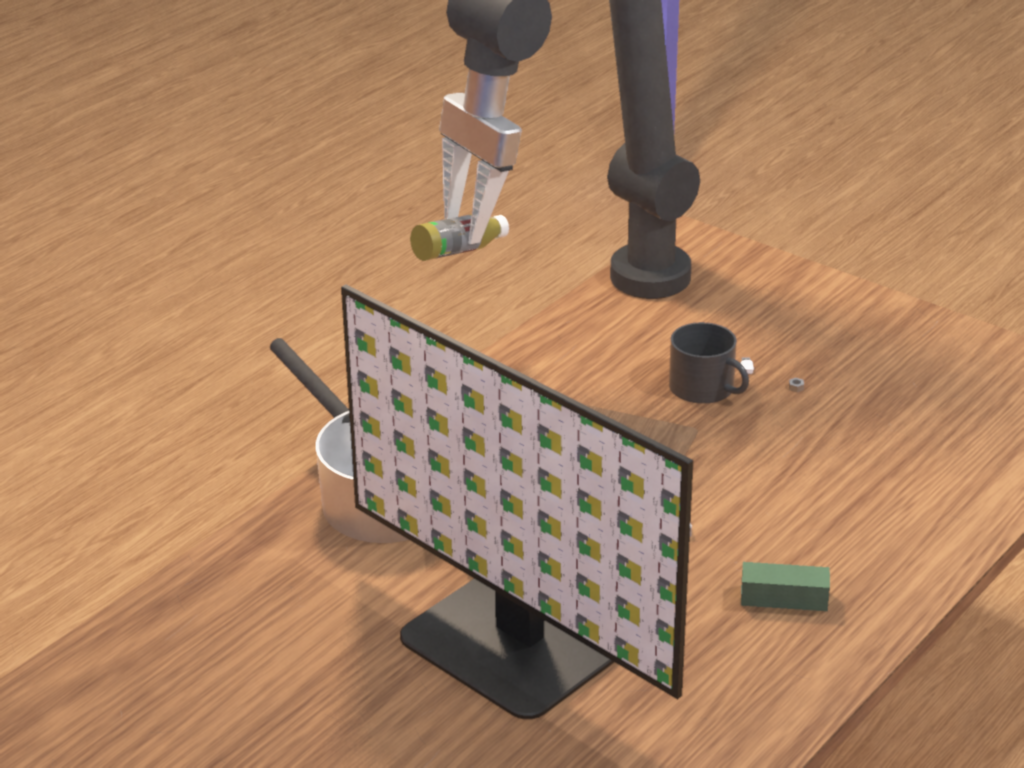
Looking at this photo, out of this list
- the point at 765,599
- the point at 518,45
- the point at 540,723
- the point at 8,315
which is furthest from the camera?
the point at 8,315

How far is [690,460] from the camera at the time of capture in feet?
6.637

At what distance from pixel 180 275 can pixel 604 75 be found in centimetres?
135.3

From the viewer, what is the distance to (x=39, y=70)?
17.120 feet

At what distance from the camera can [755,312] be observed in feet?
9.817

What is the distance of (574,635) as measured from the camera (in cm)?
227.4

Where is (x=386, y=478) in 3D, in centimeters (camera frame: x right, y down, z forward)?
(-14.7, 11.1, 240.6)

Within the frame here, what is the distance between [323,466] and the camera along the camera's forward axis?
2.526 meters

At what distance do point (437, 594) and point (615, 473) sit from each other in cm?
43.6

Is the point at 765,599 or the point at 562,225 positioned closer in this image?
the point at 765,599

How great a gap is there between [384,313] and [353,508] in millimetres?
344

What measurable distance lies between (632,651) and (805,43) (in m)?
3.373

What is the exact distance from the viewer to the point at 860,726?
3177 millimetres

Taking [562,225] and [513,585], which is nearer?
[513,585]

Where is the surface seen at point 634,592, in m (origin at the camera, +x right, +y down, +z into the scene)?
(0.129, 0.220, 2.166)

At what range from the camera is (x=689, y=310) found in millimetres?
2999

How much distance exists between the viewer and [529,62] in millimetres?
5230
